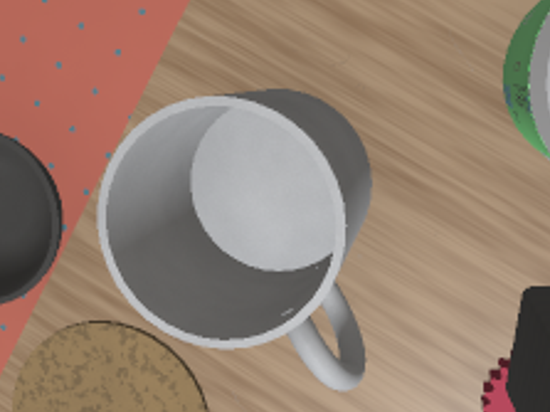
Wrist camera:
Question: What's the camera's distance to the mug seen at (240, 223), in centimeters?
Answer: About 36.1 centimeters.

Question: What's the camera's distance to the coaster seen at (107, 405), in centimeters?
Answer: About 38.7 centimeters.

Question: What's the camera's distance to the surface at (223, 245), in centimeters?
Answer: About 36.4 centimeters.

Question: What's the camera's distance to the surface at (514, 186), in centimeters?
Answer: About 34.1 centimeters.

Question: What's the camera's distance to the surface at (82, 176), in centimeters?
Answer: About 37.6 centimeters.

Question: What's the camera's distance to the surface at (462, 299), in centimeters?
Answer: About 35.2 centimeters.

